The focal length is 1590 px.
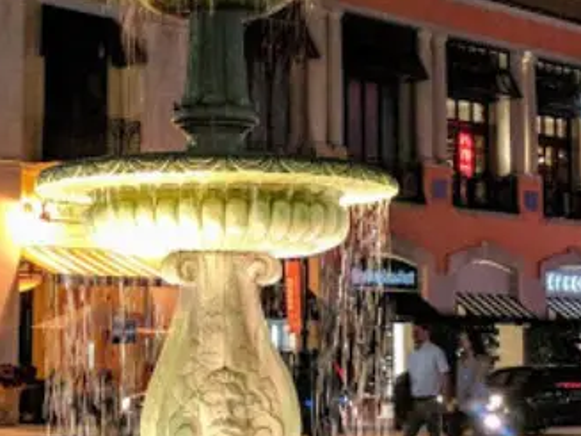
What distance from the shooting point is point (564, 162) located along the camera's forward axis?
4687 cm

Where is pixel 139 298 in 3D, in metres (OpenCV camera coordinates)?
(-3.24, 1.71, 34.14)

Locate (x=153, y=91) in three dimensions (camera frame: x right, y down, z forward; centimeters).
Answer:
(-300, -277, 3477)

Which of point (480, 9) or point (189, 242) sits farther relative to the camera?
point (480, 9)

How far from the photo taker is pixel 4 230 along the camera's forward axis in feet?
105

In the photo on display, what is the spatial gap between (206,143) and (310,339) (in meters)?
23.3

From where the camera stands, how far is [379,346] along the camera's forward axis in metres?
39.5

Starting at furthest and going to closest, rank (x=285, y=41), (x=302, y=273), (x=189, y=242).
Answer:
(x=285, y=41), (x=302, y=273), (x=189, y=242)

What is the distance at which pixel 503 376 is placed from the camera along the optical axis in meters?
33.8

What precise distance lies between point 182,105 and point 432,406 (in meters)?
9.27

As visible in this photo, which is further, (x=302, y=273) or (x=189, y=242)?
(x=302, y=273)

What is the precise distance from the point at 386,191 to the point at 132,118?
81.1 ft

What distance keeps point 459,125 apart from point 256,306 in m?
33.8

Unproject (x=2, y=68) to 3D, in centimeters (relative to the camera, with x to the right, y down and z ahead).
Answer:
(-583, -302, 3200)

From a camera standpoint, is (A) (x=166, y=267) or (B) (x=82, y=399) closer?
(A) (x=166, y=267)

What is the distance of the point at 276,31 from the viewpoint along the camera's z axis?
122 feet

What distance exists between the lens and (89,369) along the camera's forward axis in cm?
3345

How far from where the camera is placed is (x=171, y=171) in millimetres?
9354

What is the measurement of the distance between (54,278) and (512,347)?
16302 mm

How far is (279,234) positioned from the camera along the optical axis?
31.9 feet

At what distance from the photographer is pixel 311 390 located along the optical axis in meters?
28.3

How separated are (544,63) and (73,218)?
35.9 m

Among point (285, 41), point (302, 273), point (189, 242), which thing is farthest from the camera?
point (285, 41)
